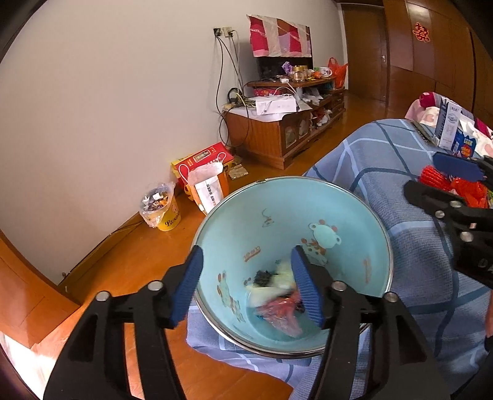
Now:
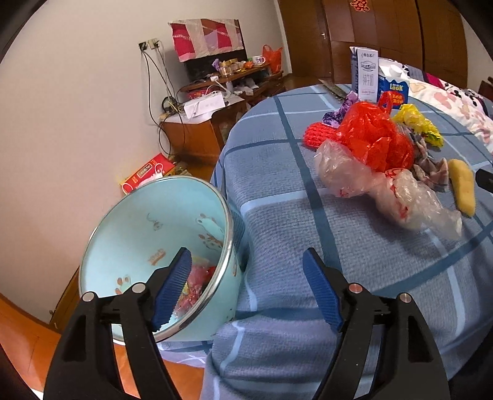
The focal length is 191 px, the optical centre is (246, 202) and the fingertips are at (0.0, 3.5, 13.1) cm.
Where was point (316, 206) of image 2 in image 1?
[441, 234]
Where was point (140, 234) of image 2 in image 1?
[249, 229]
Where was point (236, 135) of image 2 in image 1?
[361, 155]
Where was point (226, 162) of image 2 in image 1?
[364, 180]
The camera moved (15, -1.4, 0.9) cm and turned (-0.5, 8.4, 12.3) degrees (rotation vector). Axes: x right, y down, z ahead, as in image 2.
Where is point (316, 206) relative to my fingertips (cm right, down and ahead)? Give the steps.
Match in image 1: (441, 234)
Lens distortion: too large to triangulate
Depth ≈ 15.5 cm
Right of the camera ≈ 5.9 cm
Down from the camera ≈ 0.3 cm
From the fingertips = (right, down, depth) - fingertips = (5.9, 0.3, 15.5) - (0.0, 3.5, 13.1) = (5.9, -3.2, 2.4) cm
Would closing now pinch that exact spot? no
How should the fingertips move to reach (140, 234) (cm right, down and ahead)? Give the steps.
Match in image 1: (249, 229)
Lens distortion: too large to triangulate
Depth ≈ 28.7 cm
Right of the camera ≈ -18.3 cm
Down from the camera ≈ 5.5 cm
From the fingertips = (right, down, depth) - fingertips = (-18.3, 5.5, 28.7) - (0.0, 3.5, 13.1) = (-18.3, 2.0, 15.6) cm
Would closing now pinch that exact spot? no
